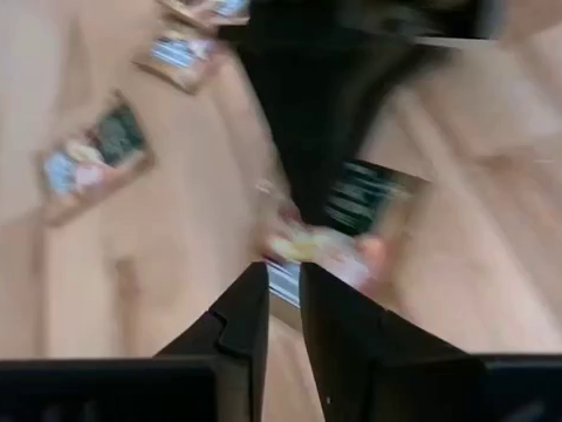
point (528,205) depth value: 0.159 m
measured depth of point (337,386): 0.076 m
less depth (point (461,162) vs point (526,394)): Point (526,394)
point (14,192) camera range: 0.240 m
